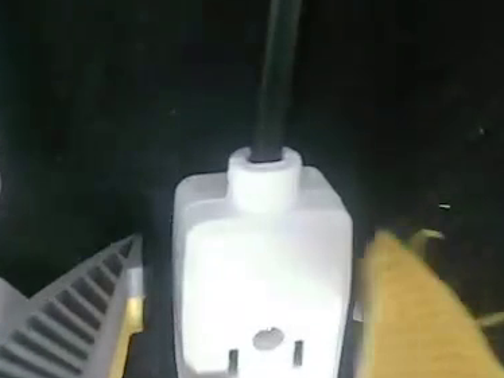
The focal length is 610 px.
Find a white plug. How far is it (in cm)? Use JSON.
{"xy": [260, 229], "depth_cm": 10.3}
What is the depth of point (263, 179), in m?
0.10
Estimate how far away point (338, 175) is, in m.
0.12
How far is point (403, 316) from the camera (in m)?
0.10
